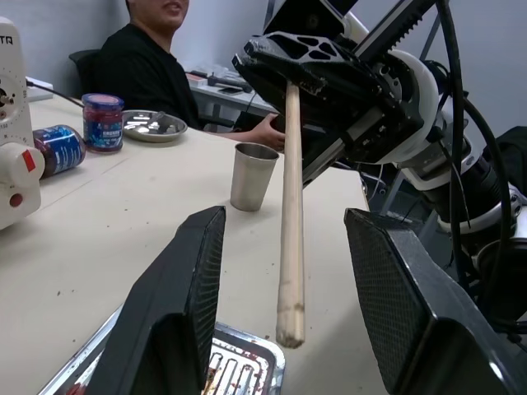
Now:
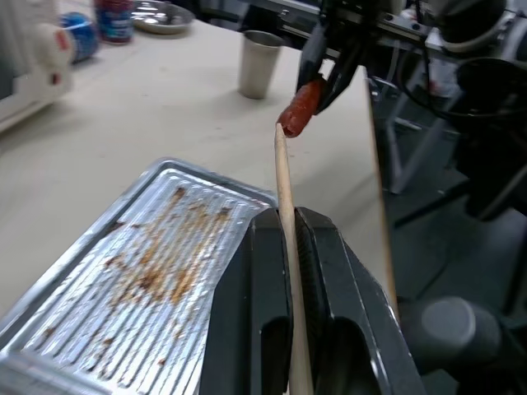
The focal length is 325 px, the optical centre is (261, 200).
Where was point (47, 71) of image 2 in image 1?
[9, 192]
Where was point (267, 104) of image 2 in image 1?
[262, 217]
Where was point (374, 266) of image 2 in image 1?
out of view
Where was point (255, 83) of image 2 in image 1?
[249, 196]
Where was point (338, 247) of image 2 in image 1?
on the gripper
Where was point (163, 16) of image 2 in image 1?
[156, 125]
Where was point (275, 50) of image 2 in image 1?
[270, 163]
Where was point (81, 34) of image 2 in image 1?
[64, 146]
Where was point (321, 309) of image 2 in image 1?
on the gripper
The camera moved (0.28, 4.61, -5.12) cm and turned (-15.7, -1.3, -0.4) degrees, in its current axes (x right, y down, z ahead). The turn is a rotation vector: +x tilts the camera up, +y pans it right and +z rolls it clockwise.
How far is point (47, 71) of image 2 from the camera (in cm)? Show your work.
In image 1: (9, 192)
Lens distortion: small
With the camera's turn undone = (9, 192) rotated by (15.7, 1.3, 0.4) degrees = (10, 99)
Disparity in x = 10 - 47 = -37 px
Pixels from centre = 10 - 261 = -251 px
Depth = (focal length * move right - pixels from centre * move ahead) / disparity = (325 * 0.28 - (-251) * (-5.12)) / (-37) = (91 - 1285.12) / (-37) = -1194.12 / (-37) = 32.3 cm
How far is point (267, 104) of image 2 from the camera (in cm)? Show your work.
In image 1: (262, 217)
Lens distortion: small
With the camera's turn undone = (262, 217) rotated by (15.7, 1.3, 0.4) degrees = (270, 127)
Disparity in y = 127 - 104 = 23 px
Pixels from centre = 127 - 200 = -73 px
Depth = (focal length * move down - pixels from centre * move ahead) / disparity = (325 * 4.61 - (-73) * (-5.12)) / 23 = (1498.25 - 373.76) / 23 = 1124.49 / 23 = 48.9 cm
